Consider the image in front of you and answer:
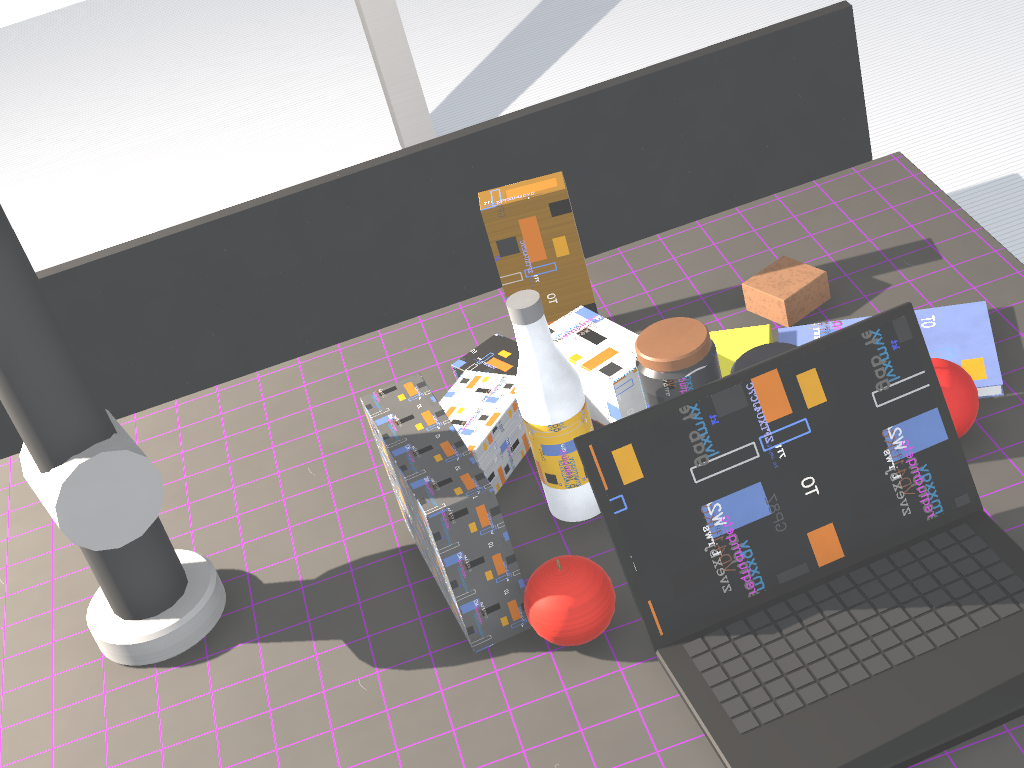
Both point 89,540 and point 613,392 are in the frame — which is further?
point 613,392

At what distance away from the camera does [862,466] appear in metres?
1.369

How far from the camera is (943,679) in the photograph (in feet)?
4.101

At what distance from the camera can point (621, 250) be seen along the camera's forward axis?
6.238 ft

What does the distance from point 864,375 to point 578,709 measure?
1.194 feet

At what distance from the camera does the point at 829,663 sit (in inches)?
50.78

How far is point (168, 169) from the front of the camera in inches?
171.79

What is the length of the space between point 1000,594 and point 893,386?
0.191 meters

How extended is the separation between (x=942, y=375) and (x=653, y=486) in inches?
11.89

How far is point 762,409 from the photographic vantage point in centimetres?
135.1

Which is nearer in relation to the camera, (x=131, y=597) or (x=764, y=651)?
(x=764, y=651)

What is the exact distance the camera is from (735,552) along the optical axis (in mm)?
1355

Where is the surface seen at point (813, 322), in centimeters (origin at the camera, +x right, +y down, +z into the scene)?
(31.1, -6.4, 169.2)

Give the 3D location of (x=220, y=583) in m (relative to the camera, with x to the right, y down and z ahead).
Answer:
(-0.275, 0.189, 1.548)

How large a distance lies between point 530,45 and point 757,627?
10.844ft

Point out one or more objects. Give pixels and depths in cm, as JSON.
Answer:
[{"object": "bottle", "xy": [551, 410], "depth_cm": 145.2}]

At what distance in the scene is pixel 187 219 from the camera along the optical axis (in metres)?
4.089

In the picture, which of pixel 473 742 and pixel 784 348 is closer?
pixel 473 742
